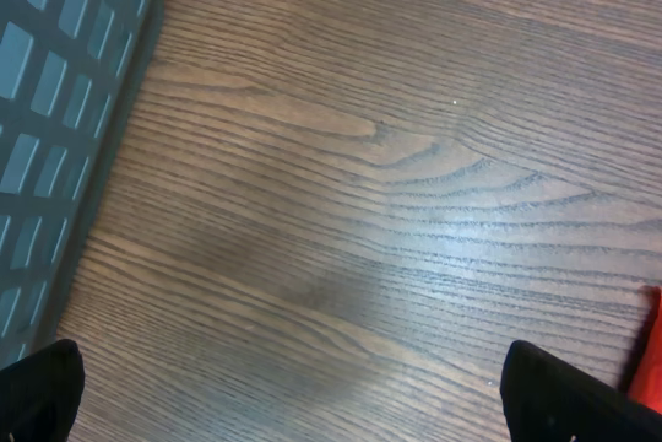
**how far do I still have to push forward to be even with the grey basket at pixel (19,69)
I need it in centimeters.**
9.0 cm

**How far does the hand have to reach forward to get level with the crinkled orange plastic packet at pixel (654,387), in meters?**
0.081 m

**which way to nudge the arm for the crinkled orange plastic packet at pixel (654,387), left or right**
right

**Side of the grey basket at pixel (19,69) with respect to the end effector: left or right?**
left

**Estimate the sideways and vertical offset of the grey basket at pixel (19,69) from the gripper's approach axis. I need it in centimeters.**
10.2 cm left, 5.8 cm up

